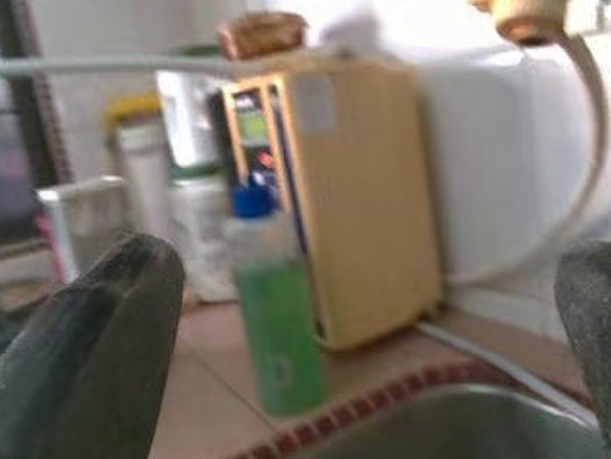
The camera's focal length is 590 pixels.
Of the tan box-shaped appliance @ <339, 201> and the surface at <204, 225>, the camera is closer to the tan box-shaped appliance @ <339, 201>.
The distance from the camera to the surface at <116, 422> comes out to 7.3 cm.
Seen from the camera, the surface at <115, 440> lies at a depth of 7.2 cm.
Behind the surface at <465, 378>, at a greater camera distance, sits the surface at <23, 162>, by 52.0 cm.
